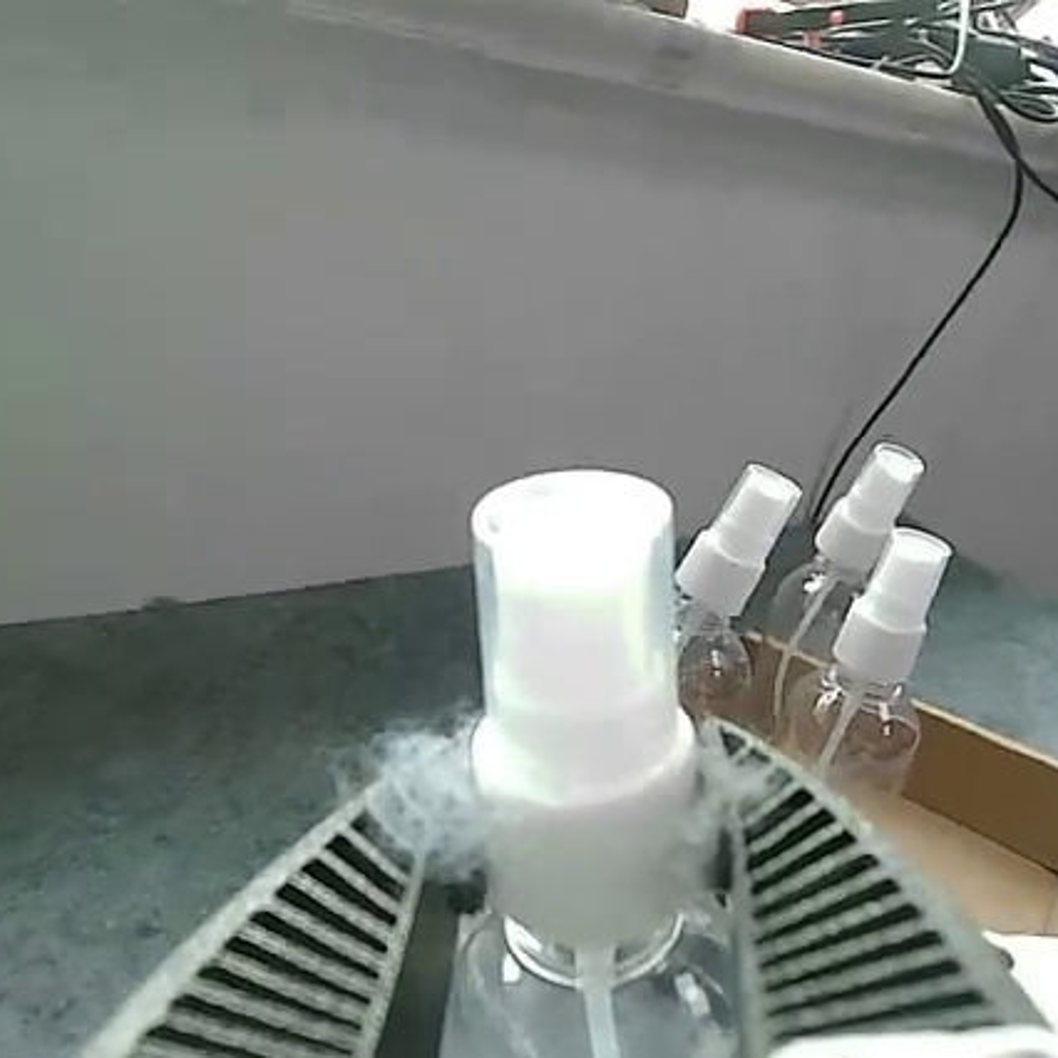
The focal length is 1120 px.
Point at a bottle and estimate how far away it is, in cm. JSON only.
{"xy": [815, 597], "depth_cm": 40.2}
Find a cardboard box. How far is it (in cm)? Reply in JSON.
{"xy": [997, 820], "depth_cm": 43.6}
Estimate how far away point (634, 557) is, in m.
0.10
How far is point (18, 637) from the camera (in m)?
0.41
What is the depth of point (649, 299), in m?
0.57
